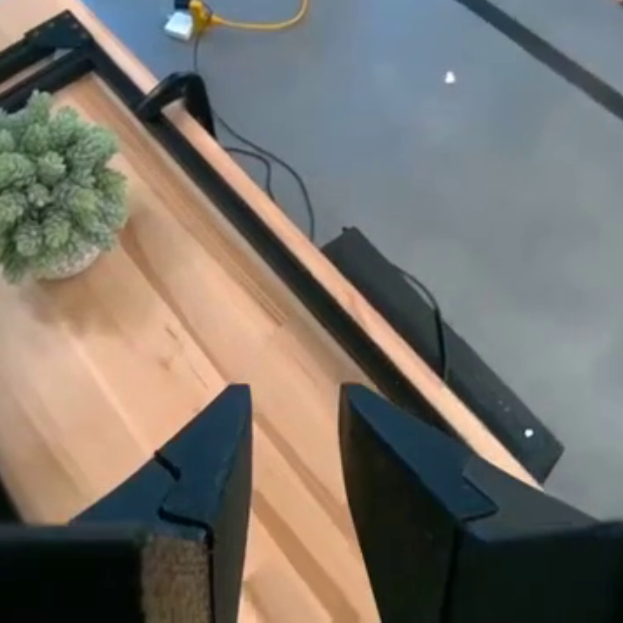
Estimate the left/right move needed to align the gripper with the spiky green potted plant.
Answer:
left 6.8in
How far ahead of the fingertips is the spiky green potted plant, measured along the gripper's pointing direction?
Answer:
13.2in
